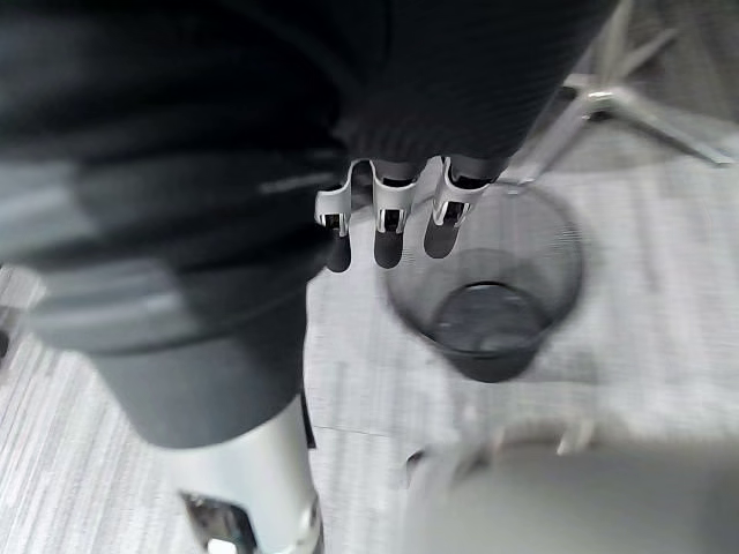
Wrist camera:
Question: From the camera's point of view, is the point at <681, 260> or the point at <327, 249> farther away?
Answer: The point at <681, 260> sits farther back.

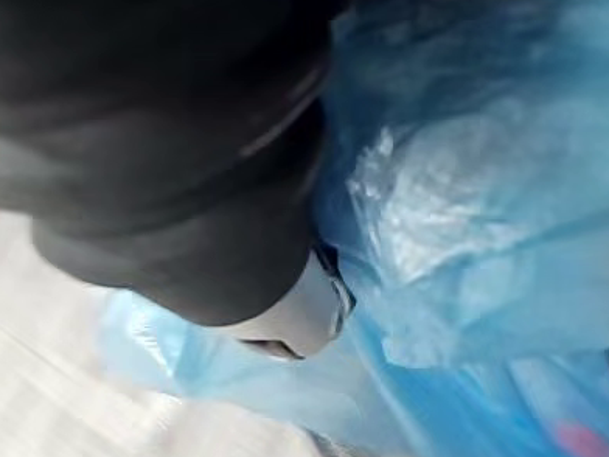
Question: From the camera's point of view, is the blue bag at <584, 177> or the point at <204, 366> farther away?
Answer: The point at <204, 366> sits farther back.

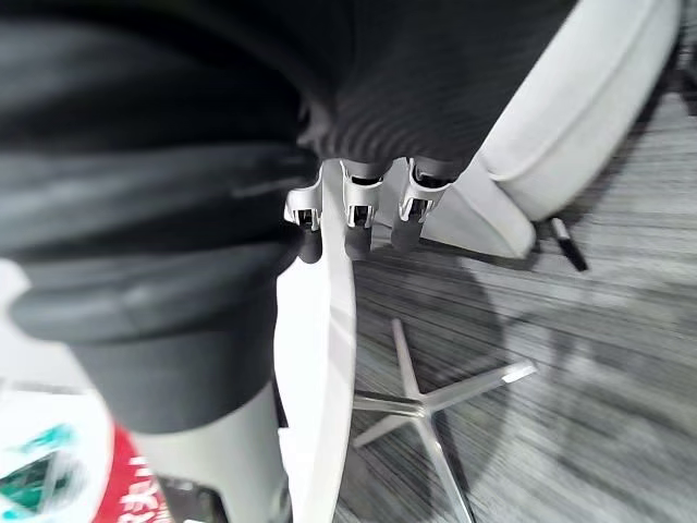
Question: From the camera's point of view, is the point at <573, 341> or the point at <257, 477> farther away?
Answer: The point at <573, 341> sits farther back.

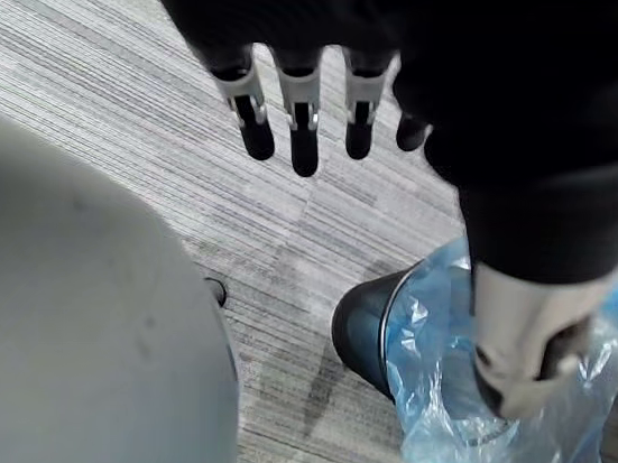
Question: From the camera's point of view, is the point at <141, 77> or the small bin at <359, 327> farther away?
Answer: The point at <141, 77> sits farther back.

